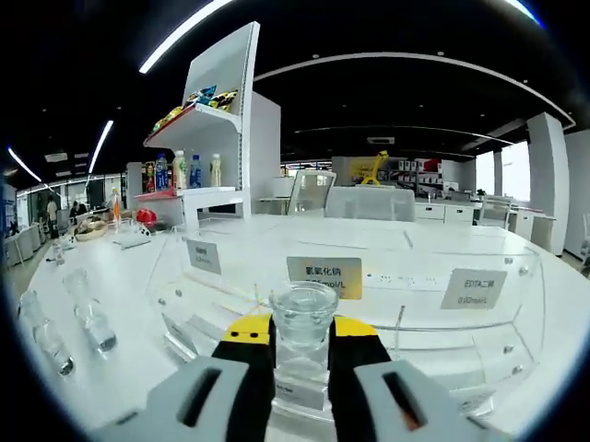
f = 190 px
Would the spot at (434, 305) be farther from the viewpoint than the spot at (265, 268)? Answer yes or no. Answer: no
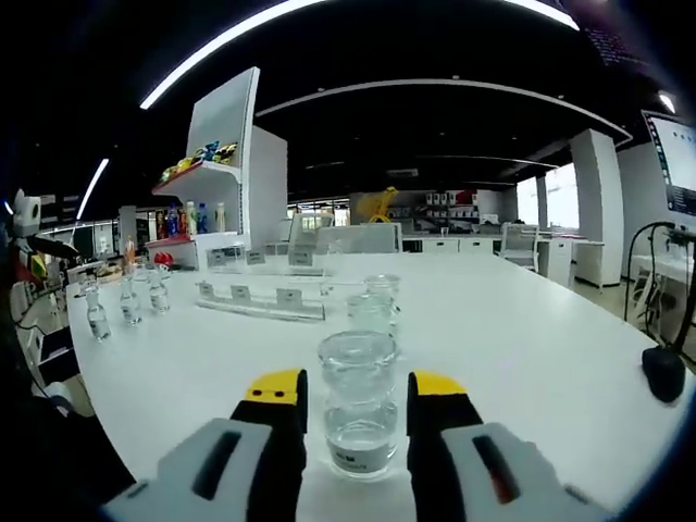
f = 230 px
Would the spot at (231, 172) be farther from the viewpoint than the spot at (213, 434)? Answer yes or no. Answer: yes
